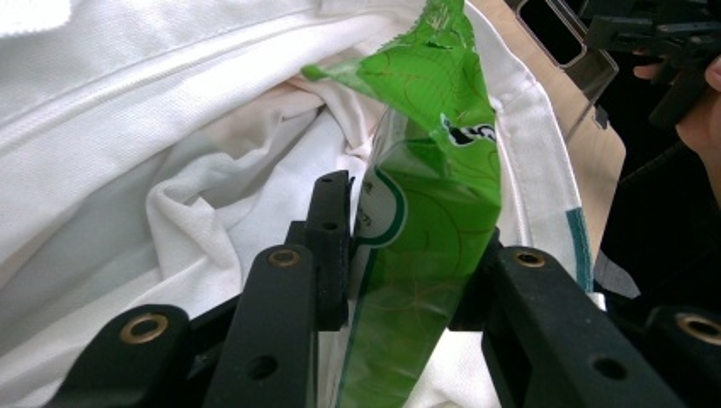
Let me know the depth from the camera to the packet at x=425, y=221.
2.8 inches

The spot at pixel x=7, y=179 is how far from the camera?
4.1 inches

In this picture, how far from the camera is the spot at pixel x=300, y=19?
6.7 inches

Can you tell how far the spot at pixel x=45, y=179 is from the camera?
4.4 inches

